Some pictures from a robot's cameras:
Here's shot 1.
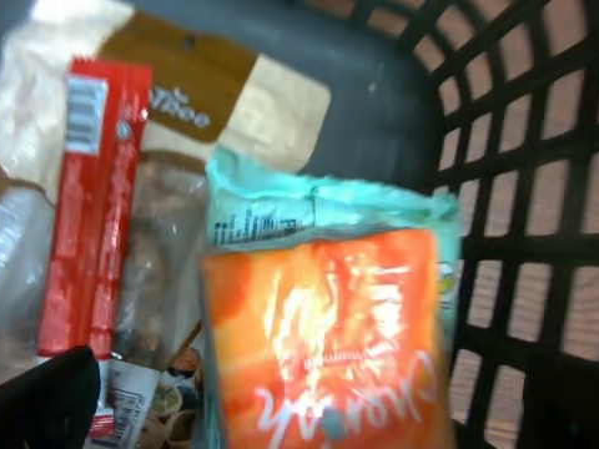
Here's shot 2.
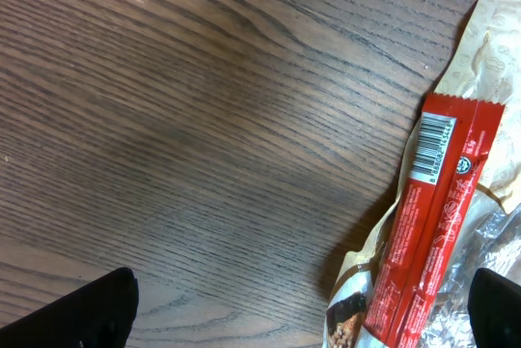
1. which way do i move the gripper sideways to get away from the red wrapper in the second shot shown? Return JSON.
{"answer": "left"}
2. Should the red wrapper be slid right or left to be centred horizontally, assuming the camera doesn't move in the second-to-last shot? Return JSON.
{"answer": "right"}
